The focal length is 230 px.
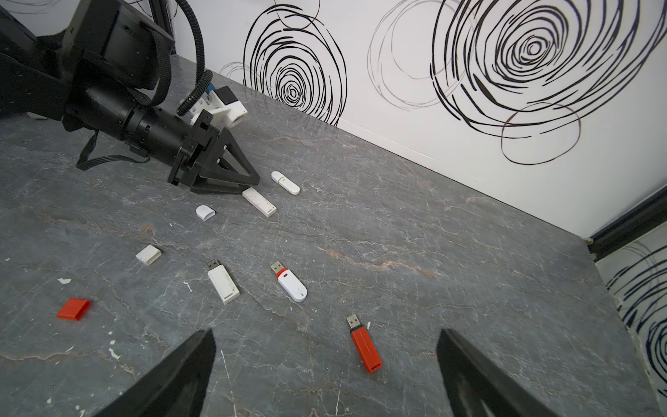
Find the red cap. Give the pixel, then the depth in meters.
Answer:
[73, 308], 0.217 meters

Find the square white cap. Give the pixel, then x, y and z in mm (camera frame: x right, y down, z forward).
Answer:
(148,254), at (-202, 50, 265)

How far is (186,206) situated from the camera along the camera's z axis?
330 mm

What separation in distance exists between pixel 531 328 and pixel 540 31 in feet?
1.45

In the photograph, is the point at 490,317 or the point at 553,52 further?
the point at 553,52

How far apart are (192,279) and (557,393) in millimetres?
422

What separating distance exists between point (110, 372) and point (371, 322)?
246 millimetres

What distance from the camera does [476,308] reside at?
0.31 metres

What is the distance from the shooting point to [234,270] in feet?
0.92

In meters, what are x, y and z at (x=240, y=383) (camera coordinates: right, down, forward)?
(-0.078, 0.148, 0.210)

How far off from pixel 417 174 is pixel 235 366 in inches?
17.84

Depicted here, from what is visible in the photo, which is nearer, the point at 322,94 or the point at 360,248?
the point at 360,248

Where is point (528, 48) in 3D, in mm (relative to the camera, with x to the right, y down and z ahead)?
(354, -259, 407)

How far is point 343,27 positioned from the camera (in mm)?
514

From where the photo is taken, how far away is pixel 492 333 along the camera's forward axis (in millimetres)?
290

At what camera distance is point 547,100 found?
0.43 meters

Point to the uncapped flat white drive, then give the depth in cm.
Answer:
(223, 284), 25.9 cm

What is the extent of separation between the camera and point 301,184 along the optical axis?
410 mm

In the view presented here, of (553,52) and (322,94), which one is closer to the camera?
(553,52)

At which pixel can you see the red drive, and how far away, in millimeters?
(365, 348), 242 millimeters

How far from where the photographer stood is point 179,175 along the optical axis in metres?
0.29

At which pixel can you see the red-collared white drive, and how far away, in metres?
[292,285], 0.273 metres

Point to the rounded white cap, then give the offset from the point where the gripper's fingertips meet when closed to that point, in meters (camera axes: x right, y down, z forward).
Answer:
(205, 212), offset (-0.166, -0.044, 0.224)
